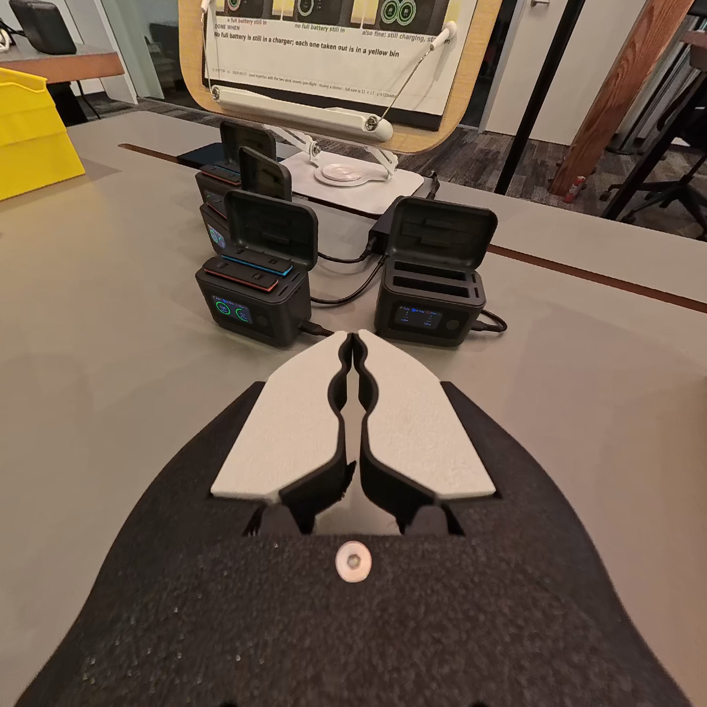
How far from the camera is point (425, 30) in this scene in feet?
0.846

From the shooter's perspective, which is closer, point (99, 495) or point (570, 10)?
point (99, 495)

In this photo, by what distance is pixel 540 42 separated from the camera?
2584 millimetres

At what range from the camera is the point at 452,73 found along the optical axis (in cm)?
26.0

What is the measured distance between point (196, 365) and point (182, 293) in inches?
3.63

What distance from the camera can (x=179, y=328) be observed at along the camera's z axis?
0.248 meters

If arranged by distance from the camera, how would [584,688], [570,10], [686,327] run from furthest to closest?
1. [570,10]
2. [686,327]
3. [584,688]

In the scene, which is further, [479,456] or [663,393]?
[663,393]

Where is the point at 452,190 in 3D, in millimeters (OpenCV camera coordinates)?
(152, -252, 457)

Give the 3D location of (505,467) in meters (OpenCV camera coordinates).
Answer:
(0.035, 0.027, 0.069)

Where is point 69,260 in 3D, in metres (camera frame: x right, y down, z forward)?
(-0.287, -0.094, 0.300)

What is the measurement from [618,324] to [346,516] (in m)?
0.300

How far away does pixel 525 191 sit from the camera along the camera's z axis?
85.22 inches

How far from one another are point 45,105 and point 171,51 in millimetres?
4475

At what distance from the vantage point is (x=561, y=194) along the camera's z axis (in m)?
2.131

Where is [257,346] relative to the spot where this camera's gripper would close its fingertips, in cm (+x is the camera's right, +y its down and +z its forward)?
(-7.8, 0.3, 9.6)

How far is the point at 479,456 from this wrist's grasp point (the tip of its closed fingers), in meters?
0.085

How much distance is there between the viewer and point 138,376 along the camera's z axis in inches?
8.51

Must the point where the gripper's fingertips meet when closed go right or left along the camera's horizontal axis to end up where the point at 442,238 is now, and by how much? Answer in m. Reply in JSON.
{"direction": "right", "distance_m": 0.070}

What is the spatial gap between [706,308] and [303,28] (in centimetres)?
48.8

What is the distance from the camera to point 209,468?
6.9cm

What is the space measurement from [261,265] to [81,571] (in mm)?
196

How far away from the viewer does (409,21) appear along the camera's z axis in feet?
0.852

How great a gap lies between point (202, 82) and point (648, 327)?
1.775 feet

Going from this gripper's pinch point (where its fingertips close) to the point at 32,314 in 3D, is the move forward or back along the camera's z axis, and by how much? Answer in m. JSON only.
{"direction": "forward", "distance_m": 0.106}

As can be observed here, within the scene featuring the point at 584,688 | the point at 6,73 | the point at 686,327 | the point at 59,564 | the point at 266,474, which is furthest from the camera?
the point at 6,73

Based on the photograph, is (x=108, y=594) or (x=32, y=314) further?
(x=32, y=314)
